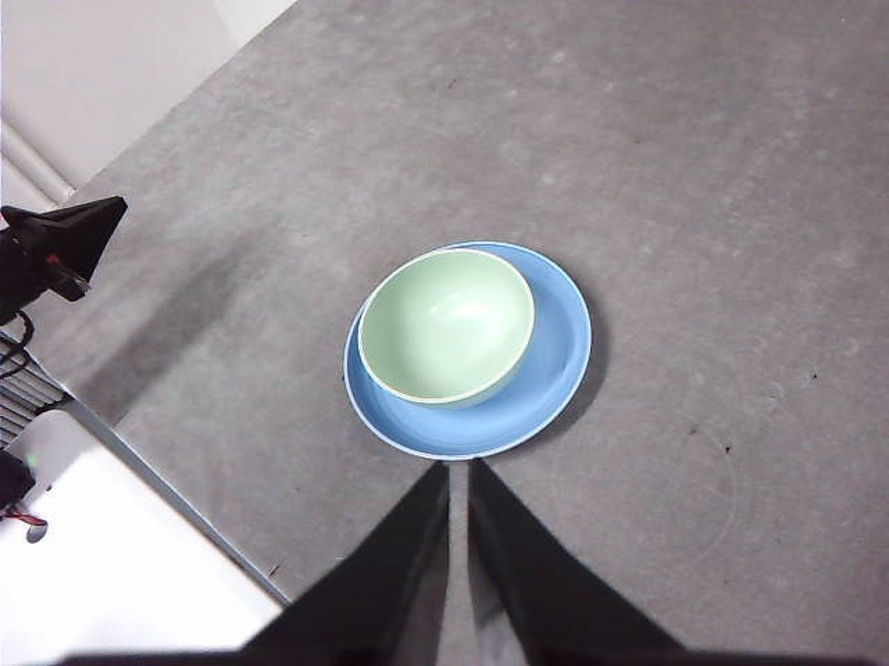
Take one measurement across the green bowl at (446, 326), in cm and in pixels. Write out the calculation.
Real size ≈ 12.6 cm
Opposite edges: (421, 403), (472, 250)
Size in pixels = √((472 − 421)² + (403 − 250)²) = 161 px
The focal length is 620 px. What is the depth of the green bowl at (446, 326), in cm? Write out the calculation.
Distance = focal length × real size / size in pixels = 620 × 12.6 / 161 = 48.5 cm
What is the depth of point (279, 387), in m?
0.543
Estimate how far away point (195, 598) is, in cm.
46.0
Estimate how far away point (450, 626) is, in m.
0.410
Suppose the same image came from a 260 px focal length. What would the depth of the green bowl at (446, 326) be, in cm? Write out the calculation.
Distance = focal length × real size / size in pixels = 260 × 12.6 / 161 = 20.3 cm
